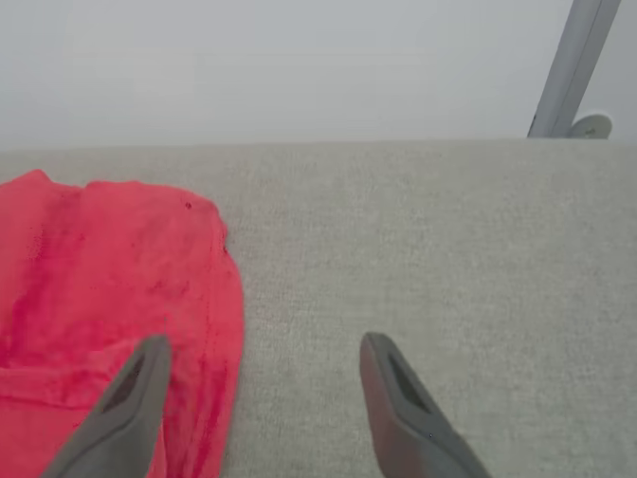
| larger camera distance the point at (128,11) or the slanted grey pole seen at (582,30) | slanted grey pole seen at (582,30) |
| the point at (555,78) camera depth (centimetres) | 53.7 |
| the point at (0,248) distance to camera (centimetres) | 24.2 |
| the point at (254,303) distance from viewpoint (centimetres) | 23.7 |
| the point at (279,454) to the slanted grey pole seen at (582,30) dist (centimetres) | 54.9 |
